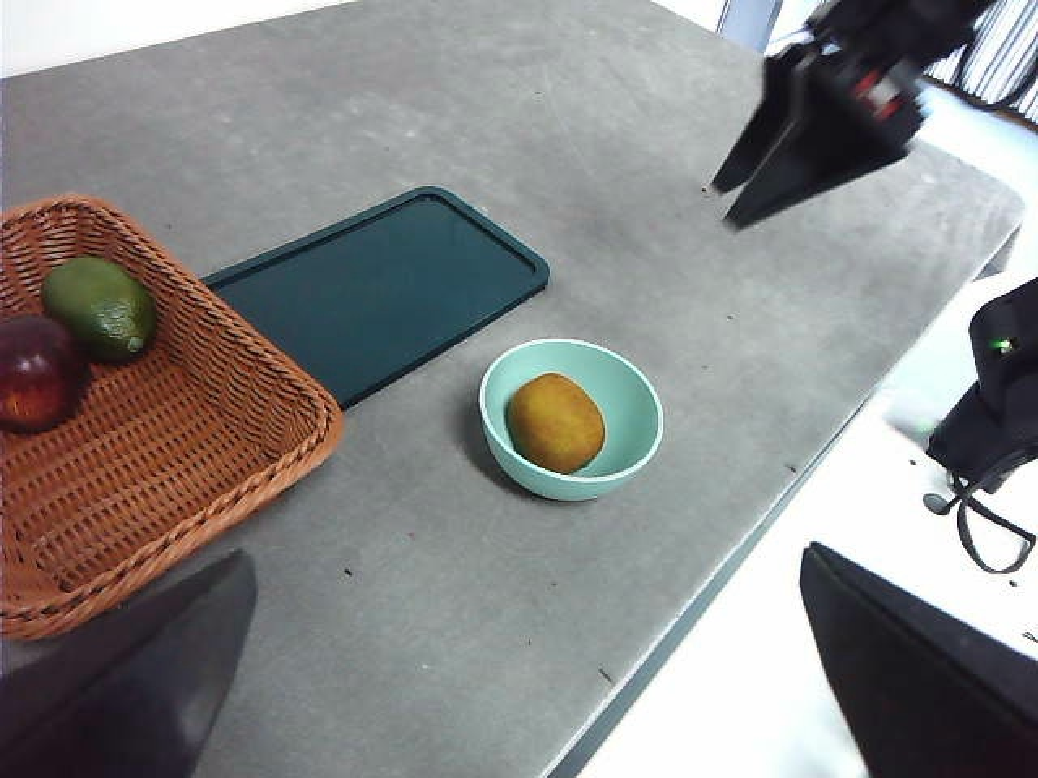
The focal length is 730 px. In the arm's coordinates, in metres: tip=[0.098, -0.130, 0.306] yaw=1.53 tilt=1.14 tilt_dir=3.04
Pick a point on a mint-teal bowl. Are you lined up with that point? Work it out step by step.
Mint-teal bowl: at (636, 425)
Spot straight below the gripper: below the image
Error right in the image ~ 0.104 m
Error up in the image ~ 0.267 m
Image right, in the arm's axes = (cos(yaw), sin(yaw)) = (cos(1.53), sin(1.53)) = (0.041, 0.999)
Image up, in the arm's axes = (-sin(yaw), cos(yaw)) = (-0.999, 0.041)
Move = error right * image right + error up * image up = 0.104 * (0.041, 0.999) + 0.267 * (-0.999, 0.041) = (-0.262, 0.115) m
New position = tip + move = (0.098, -0.130) + (-0.262, 0.115) = (-0.164, -0.015) m
Distance to move = sqrt((-0.262)**2 + 0.115**2) = 0.286 m
Lined up (within 0.02 m)? 0.286 >= 0.02, so no
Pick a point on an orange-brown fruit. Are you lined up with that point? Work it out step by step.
Orange-brown fruit: at (555, 422)
Spot straight below the gripper: below the image
Error right in the image ~ 0.046 m
Error up in the image ~ 0.253 m
Image right, in the arm's axes = (cos(yaw), sin(yaw)) = (cos(1.53), sin(1.53)) = (0.041, 0.999)
Image up, in the arm's axes = (-sin(yaw), cos(yaw)) = (-0.999, 0.041)
Move = error right * image right + error up * image up = 0.046 * (0.041, 0.999) + 0.253 * (-0.999, 0.041) = (-0.251, 0.056) m
New position = tip + move = (0.098, -0.130) + (-0.251, 0.056) = (-0.153, -0.074) m
Distance to move = sqrt((-0.251)**2 + 0.056**2) = 0.257 m
Lined up (within 0.02 m)? 0.257 >= 0.02, so no
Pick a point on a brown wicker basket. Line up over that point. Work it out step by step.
Brown wicker basket: at (161, 453)
Spot straight below the gripper: below the image
Error right in the image ~ -0.193 m
Error up in the image ~ 0.223 m
Image right, in the arm's axes = (cos(yaw), sin(yaw)) = (cos(1.53), sin(1.53)) = (0.041, 0.999)
Image up, in the arm's axes = (-sin(yaw), cos(yaw)) = (-0.999, 0.041)
Move = error right * image right + error up * image up = -0.193 * (0.041, 0.999) + 0.223 * (-0.999, 0.041) = (-0.231, -0.184) m
New position = tip + move = (0.098, -0.130) + (-0.231, -0.184) = (-0.133, -0.314) m
Distance to move = sqrt((-0.231)**2 + (-0.184)**2) = 0.295 m
Lined up to begin with (within 0.02 m)? 0.295 >= 0.02, so no
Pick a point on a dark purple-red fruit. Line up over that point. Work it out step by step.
Dark purple-red fruit: at (36, 370)
Spot straight below the gripper: below the image
Error right in the image ~ -0.254 m
Error up in the image ~ 0.234 m
Image right, in the arm's axes = (cos(yaw), sin(yaw)) = (cos(1.53), sin(1.53)) = (0.041, 0.999)
Image up, in the arm's axes = (-sin(yaw), cos(yaw)) = (-0.999, 0.041)
Move = error right * image right + error up * image up = -0.254 * (0.041, 0.999) + 0.234 * (-0.999, 0.041) = (-0.244, -0.244) m
New position = tip + move = (0.098, -0.130) + (-0.244, -0.244) = (-0.146, -0.374) m
Distance to move = sqrt((-0.244)**2 + (-0.244)**2) = 0.345 m
Lined up to begin with (within 0.02 m)? 0.345 >= 0.02, so no
